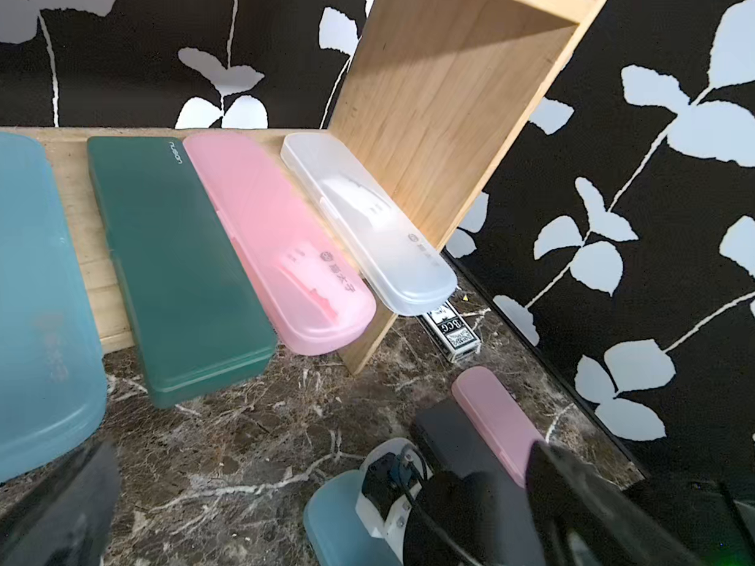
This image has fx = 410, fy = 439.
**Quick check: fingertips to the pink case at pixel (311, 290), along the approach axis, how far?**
About 16.9 cm, forward only.

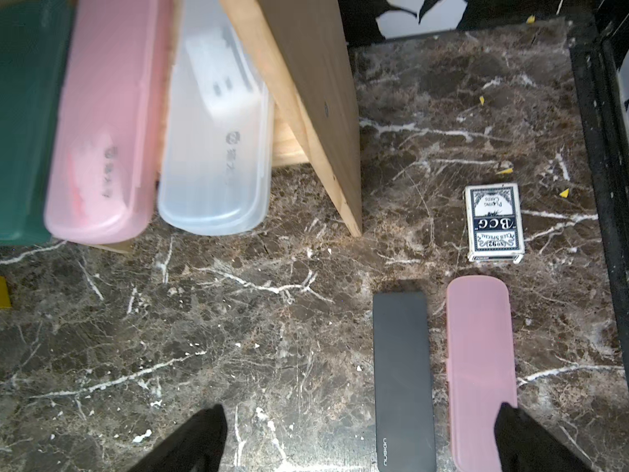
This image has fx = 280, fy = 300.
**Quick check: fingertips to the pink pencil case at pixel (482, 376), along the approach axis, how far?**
About 18.5 cm, forward only.

